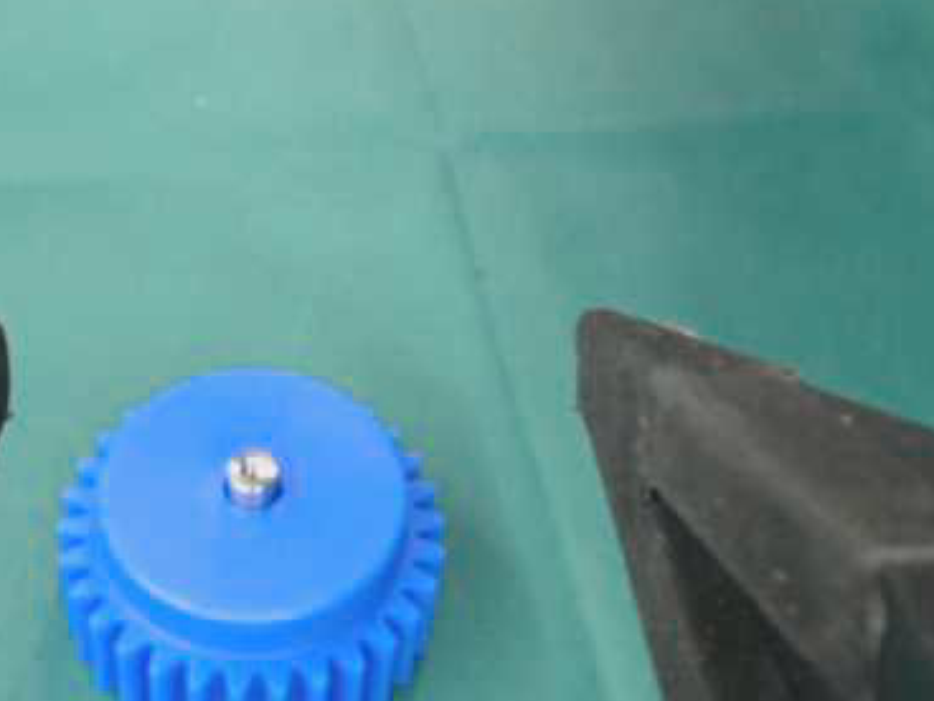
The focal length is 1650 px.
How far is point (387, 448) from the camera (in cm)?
38.4
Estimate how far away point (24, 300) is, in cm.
46.1
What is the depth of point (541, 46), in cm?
55.4
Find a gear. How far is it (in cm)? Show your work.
Location: (252, 552)
Opposite edges: (59, 563), (442, 563)
Apparent size = 442 - 59 = 383 px
Actual size ≈ 8.7 cm
Distance = focal length * actual size / apparent size = 1650 * 8.7 / 383 = 37.5 cm
